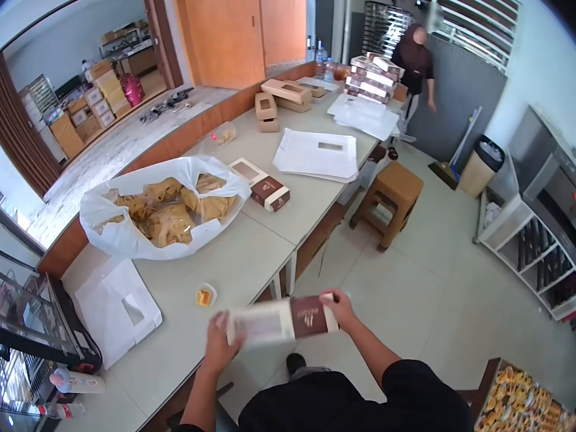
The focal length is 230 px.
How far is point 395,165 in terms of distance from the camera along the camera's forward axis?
142.7 cm

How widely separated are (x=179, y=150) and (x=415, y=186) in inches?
58.80

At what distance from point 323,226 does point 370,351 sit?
4.788 ft

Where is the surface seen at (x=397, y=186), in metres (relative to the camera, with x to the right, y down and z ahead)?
(0.701, -0.199, 1.368)

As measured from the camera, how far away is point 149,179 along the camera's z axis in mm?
705

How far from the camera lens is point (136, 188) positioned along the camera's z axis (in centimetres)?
67.4

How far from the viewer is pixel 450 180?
2160mm

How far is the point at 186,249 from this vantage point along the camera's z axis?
616mm

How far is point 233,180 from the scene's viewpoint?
78.7 cm

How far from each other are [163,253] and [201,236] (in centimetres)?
13.5

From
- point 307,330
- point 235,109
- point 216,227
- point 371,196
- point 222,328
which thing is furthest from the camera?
point 371,196

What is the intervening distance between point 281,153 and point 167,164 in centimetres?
52.2

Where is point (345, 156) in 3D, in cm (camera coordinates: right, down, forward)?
(28.9, -29.8, 110.8)

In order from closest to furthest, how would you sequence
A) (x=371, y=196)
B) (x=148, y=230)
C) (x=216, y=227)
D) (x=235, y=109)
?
(x=216, y=227), (x=148, y=230), (x=235, y=109), (x=371, y=196)

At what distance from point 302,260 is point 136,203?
1269 mm

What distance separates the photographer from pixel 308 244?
178.7 centimetres

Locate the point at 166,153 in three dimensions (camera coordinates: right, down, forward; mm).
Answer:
(-600, -328, 1020)

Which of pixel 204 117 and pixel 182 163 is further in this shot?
pixel 204 117

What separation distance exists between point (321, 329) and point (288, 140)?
0.903 m

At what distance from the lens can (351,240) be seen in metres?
1.822

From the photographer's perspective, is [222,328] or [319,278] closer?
[222,328]

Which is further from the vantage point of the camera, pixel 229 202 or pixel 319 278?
pixel 319 278

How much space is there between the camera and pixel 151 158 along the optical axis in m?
0.960
